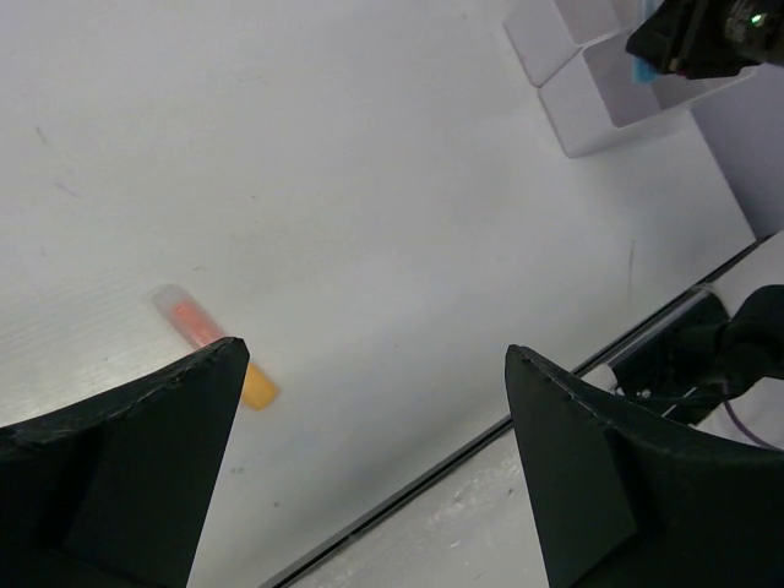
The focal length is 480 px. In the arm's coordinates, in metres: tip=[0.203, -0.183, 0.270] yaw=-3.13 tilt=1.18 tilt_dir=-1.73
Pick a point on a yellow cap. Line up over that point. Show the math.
Yellow cap: at (260, 391)
Going straight down, the gripper lands at: (266, 395)
Gap right in the picture ≈ -0.006 m
Gap up in the picture ≈ 0.002 m
Picture right, in the arm's axes = (cos(yaw), sin(yaw)) = (cos(-3.13), sin(-3.13)) = (-1.000, -0.012)
Picture up, in the arm's axes = (-sin(yaw), cos(yaw)) = (0.012, -1.000)
Move = gap right · picture right + gap up · picture up = -0.006 · (-1.000, -0.012) + 0.002 · (0.012, -1.000) = (0.006, -0.002) m
Goal = tip + move = (0.203, -0.183) + (0.006, -0.002) = (0.209, -0.185) m
Distance to move = √(0.006² + (-0.002)²) = 0.006 m
Lined up before the move (within 0.02 m)? 0.006 < 0.02, so yes
